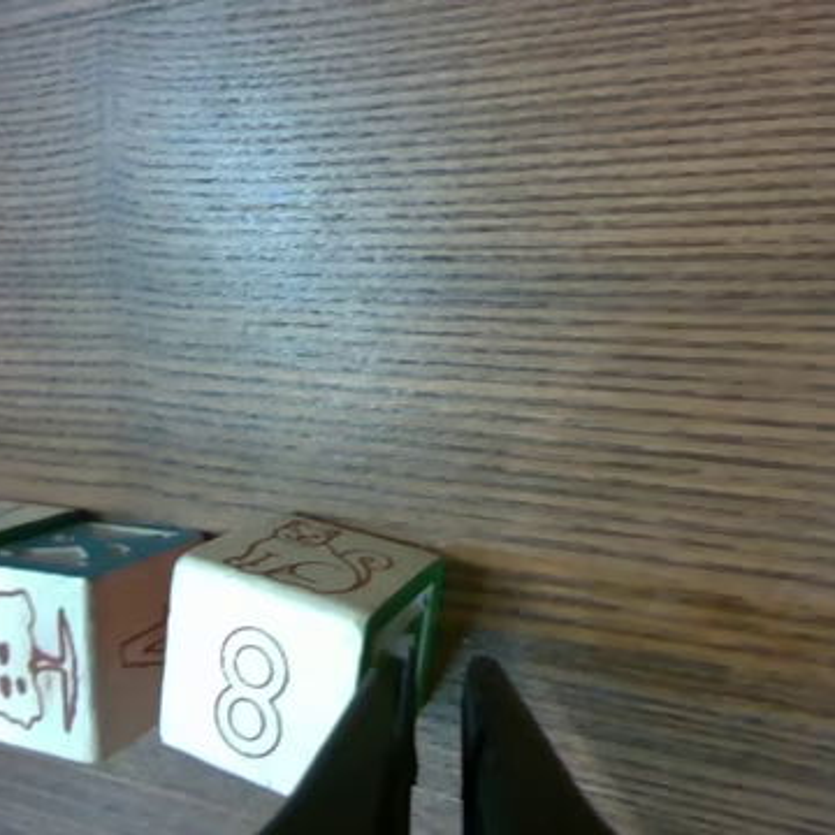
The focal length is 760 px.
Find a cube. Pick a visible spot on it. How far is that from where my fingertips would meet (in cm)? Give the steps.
Where the fingertips would meet: pixel (436, 691), depth ≈ 9.5 cm
Cube: pixel (61, 592), depth ≈ 11.3 cm
Forward = object depth - fingertip depth = 11.3 - 9.5 = 1.8 cm
Right of the fingertips ≈ -5.7 cm
Down from the fingertips ≈ -0.8 cm
Distance = sqrt(forward^2 + right^2 + down^2) = sqrt(1.8^2 + (-5.7)^2 + (-0.8)^2) = 6.0 cm
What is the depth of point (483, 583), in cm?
12.2
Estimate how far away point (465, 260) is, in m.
0.12
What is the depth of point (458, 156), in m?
0.12
